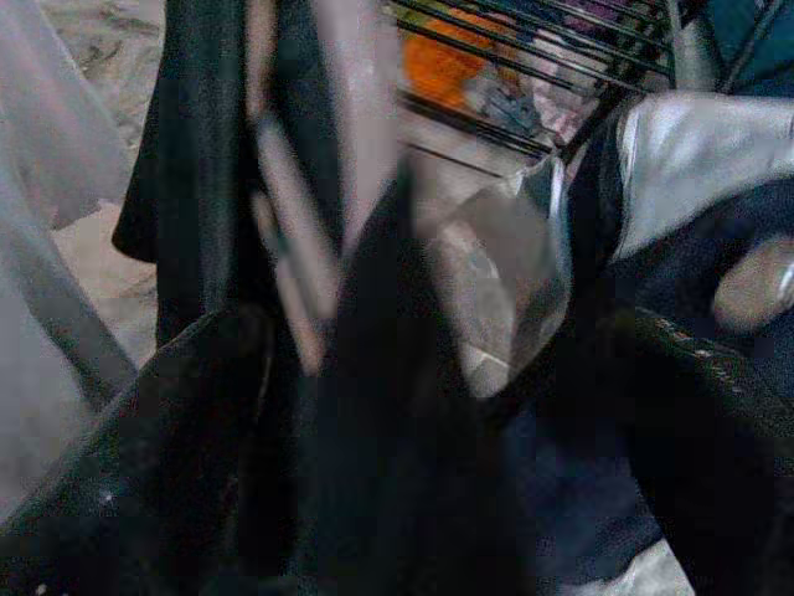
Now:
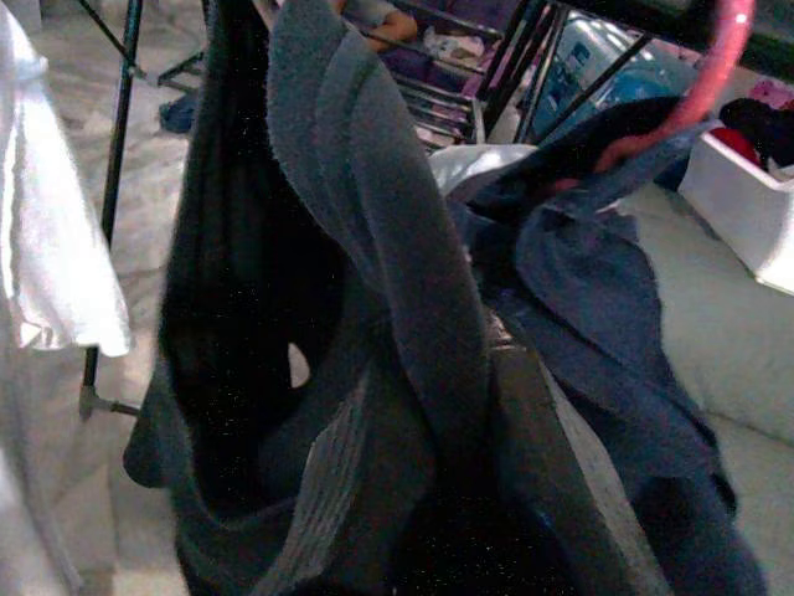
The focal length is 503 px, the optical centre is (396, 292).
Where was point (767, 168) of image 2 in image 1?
out of view
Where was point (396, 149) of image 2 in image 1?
moved
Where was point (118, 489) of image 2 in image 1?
hidden
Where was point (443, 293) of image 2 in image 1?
moved
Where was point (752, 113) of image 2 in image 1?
out of view
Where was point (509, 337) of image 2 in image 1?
on the gripper
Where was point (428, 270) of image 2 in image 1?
moved
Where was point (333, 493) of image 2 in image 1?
on the gripper
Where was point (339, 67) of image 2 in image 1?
moved
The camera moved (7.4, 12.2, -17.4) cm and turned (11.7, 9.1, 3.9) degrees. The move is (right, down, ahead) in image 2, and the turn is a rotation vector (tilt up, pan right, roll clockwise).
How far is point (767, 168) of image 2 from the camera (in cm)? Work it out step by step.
Same point in image 1: out of view, so can't triangulate
Estimated depth ~ 77.2 cm
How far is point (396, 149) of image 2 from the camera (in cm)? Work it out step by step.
Same point in image 1: it moved, so can't triangulate
Estimated depth ~ 6.6 cm
